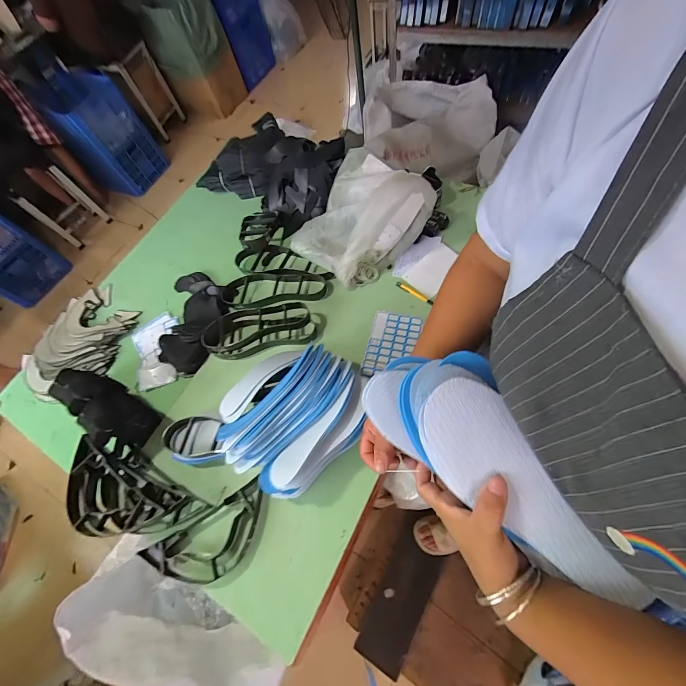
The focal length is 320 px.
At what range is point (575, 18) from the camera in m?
1.23

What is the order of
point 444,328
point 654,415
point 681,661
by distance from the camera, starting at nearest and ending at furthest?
point 654,415 → point 681,661 → point 444,328

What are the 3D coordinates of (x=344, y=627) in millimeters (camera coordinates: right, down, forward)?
(4, 1017, 1140)

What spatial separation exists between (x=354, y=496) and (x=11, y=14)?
8.875 ft

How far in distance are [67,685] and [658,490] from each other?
1711 mm

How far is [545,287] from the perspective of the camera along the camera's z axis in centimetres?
21.2

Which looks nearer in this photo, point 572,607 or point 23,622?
point 572,607

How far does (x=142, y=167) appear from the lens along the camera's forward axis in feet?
6.92

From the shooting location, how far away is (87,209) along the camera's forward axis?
2044 mm

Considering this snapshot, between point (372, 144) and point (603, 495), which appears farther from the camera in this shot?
point (372, 144)

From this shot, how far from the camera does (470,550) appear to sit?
0.31 meters

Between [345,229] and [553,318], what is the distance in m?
0.69

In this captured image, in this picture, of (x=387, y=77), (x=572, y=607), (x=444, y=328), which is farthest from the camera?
(x=387, y=77)

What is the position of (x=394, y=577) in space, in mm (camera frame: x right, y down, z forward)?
(172, 791, 1075)

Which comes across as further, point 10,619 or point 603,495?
point 10,619

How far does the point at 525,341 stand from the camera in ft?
0.77

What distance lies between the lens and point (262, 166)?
986 millimetres

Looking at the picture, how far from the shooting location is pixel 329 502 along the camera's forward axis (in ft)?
2.16

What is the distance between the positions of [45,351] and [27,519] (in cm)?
116.7

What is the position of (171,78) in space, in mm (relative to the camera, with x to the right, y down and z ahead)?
(-1102, -1698, 2048)

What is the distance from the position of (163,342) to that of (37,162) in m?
1.80

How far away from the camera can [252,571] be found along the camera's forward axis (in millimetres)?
617

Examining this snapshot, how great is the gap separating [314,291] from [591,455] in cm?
78.4
